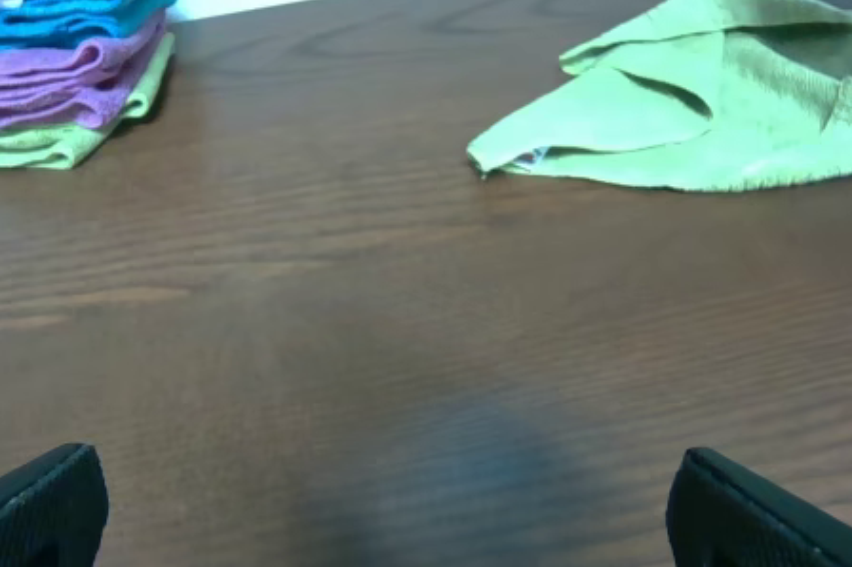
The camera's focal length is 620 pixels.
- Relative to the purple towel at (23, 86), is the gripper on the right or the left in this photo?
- right
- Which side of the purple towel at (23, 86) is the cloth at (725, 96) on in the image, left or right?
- right
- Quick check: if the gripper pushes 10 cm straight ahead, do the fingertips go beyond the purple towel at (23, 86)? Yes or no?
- no
